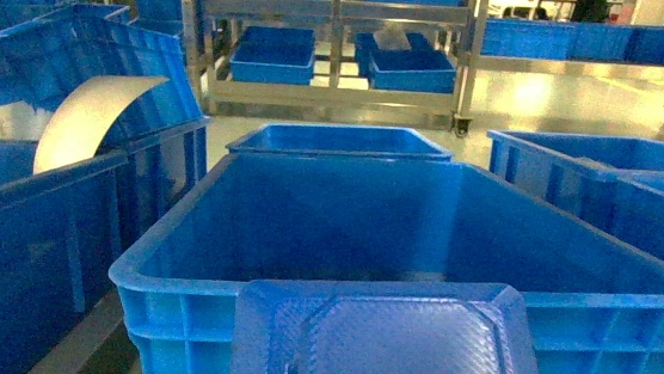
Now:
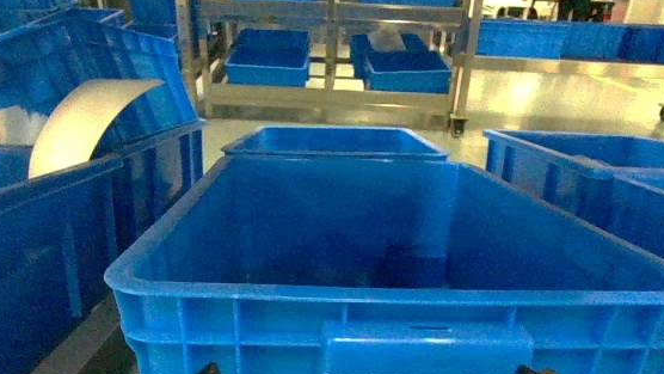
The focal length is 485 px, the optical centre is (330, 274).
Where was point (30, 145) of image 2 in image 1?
[35, 140]
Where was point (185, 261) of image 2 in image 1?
[188, 258]
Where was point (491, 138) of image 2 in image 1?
[495, 138]
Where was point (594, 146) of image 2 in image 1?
[597, 148]
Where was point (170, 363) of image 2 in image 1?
[173, 360]
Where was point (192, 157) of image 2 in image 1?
[196, 154]
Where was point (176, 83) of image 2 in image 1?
[180, 79]
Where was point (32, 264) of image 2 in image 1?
[36, 259]
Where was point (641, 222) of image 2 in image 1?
[644, 225]
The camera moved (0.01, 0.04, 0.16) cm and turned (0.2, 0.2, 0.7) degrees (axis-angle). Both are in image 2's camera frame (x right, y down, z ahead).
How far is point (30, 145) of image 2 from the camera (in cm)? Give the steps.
In image 1: (35, 140)
Lens distortion: small
With the camera's turn undone = (35, 140) rotated by (-0.2, -0.2, -0.7) degrees = (31, 145)
Shift in x = 31 − 30 = 1 px, too small to triangulate
Depth ≈ 63.4 cm
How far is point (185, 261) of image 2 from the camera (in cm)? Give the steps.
In image 1: (188, 258)
Lens distortion: small
With the camera's turn undone = (188, 258) rotated by (-0.2, -0.2, -0.7) degrees = (186, 261)
Shift in x = 186 − 185 = 1 px, too small to triangulate
Depth ≈ 35.8 cm
